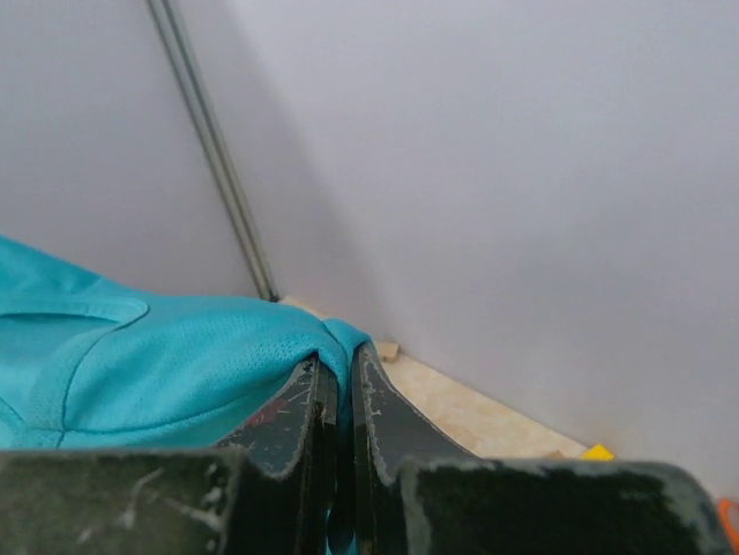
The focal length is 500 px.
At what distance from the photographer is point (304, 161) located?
2.379 ft

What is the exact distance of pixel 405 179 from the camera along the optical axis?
620 millimetres

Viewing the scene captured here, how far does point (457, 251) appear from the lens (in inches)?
25.08

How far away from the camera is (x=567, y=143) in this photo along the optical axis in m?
0.466

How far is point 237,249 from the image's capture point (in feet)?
3.119

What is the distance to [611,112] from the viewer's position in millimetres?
427

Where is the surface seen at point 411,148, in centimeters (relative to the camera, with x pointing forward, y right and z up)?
(58.7, 4.9, 15.1)

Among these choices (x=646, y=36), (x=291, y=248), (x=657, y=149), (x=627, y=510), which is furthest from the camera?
(x=291, y=248)

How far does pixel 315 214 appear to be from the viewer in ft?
2.583

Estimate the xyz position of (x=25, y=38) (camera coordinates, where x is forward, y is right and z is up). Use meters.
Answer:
(0.583, -0.412, 0.286)

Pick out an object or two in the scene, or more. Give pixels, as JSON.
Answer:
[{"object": "cloth", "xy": [133, 359]}]

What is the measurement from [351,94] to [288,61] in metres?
0.103

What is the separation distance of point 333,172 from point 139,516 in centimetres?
69.1

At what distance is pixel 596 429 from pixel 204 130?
2.380 feet

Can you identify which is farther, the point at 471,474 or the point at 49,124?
the point at 49,124

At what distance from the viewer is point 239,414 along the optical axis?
0.532 feet

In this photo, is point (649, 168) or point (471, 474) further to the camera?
point (649, 168)

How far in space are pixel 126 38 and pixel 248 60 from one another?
17.1 cm
